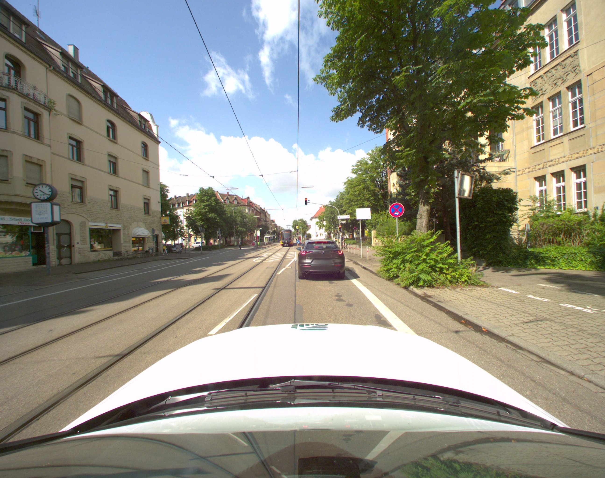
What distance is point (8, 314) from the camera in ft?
18.3

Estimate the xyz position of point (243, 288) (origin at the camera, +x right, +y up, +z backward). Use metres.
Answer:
(-1.99, -1.58, -7.14)

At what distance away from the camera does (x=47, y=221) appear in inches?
495

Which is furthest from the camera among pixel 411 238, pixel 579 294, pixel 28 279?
pixel 28 279

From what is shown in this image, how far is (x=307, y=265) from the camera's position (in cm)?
820

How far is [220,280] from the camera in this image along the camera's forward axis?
8.86 m

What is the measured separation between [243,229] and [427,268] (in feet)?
206

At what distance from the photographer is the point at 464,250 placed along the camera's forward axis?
1220 centimetres

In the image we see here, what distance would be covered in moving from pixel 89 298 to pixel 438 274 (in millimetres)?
10638

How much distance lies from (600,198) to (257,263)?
17436 mm

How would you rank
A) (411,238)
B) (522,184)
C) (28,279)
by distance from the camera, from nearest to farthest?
1. (411,238)
2. (28,279)
3. (522,184)

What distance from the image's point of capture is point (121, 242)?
23590 mm

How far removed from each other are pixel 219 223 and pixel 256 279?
1684 inches

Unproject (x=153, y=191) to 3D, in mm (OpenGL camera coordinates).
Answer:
(-19919, 5931, -29462)

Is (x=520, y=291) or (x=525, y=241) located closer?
(x=520, y=291)

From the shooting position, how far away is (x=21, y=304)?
6.69m

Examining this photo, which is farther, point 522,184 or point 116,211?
point 116,211

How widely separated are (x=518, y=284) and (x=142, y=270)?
63.3 ft

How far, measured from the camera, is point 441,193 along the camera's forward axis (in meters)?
11.7

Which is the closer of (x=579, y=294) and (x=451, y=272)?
(x=579, y=294)

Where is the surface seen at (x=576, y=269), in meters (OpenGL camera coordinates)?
(9.17, -1.09, -7.70)

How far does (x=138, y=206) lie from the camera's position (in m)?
26.4

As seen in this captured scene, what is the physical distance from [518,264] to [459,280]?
437 cm
